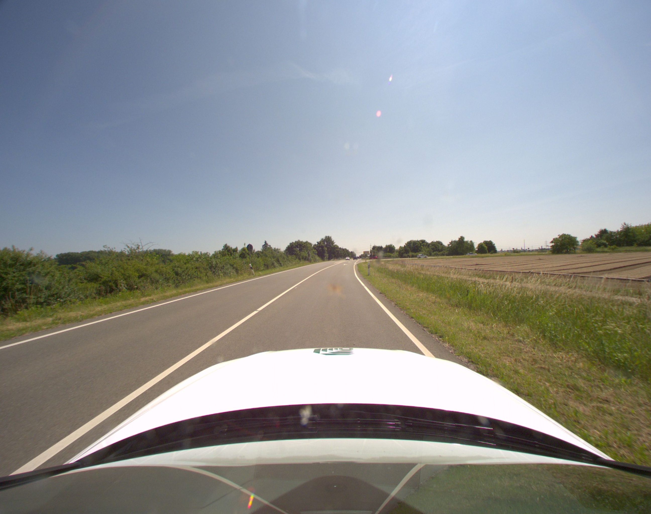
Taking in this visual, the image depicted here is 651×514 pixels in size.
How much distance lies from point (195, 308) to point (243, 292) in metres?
3.33

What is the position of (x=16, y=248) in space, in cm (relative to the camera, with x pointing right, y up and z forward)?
(-1036, 24, 806)

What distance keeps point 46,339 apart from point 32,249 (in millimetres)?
6582

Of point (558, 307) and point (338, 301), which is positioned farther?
point (338, 301)

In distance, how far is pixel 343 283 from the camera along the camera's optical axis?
13891 millimetres

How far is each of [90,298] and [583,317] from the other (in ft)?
49.3

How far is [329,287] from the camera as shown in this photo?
39.4ft

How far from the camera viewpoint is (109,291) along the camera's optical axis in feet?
34.5

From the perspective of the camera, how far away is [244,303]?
8.15 metres

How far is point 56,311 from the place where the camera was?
7.12 meters

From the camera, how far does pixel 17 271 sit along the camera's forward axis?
7822 mm

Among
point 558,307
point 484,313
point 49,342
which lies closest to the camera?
point 49,342

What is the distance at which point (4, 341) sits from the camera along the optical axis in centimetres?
472

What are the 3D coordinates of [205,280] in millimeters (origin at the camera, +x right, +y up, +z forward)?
(-8041, -1575, 15742)

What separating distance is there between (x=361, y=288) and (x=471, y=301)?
16.7 ft

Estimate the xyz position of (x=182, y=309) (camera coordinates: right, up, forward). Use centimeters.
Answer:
(-442, -159, 729)

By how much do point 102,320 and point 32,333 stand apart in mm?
1104

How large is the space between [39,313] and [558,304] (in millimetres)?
13182

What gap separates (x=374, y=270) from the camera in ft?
88.6

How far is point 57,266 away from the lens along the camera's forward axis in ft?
29.1

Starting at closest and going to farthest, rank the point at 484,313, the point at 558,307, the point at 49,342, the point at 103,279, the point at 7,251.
the point at 49,342
the point at 558,307
the point at 484,313
the point at 7,251
the point at 103,279

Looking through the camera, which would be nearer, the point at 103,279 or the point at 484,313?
the point at 484,313

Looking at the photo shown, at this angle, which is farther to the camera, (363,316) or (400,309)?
(400,309)
